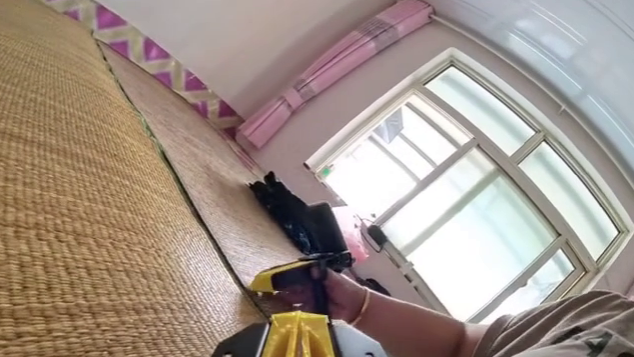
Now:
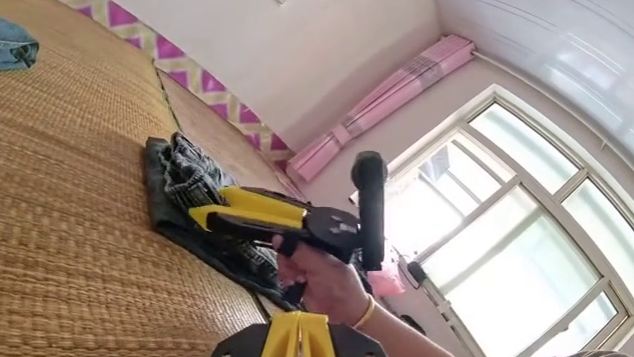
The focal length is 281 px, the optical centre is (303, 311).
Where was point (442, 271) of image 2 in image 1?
[401, 233]
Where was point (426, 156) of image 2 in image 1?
[380, 119]
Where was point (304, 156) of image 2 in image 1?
[254, 122]
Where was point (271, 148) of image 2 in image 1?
[219, 115]
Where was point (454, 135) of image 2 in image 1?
[409, 97]
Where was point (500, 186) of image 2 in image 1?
[456, 149]
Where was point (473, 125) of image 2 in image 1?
[429, 87]
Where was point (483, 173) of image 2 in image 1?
[438, 136]
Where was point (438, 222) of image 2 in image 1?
[393, 185]
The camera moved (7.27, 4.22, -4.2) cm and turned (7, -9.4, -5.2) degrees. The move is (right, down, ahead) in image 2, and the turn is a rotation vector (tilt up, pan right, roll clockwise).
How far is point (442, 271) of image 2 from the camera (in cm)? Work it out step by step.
In image 1: (401, 233)
Lens distortion: too large to triangulate
Depth by eye ≈ 220.8 cm
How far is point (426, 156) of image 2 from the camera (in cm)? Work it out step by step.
In image 1: (380, 119)
Lens distortion: too large to triangulate
Depth by eye ≈ 235.1 cm
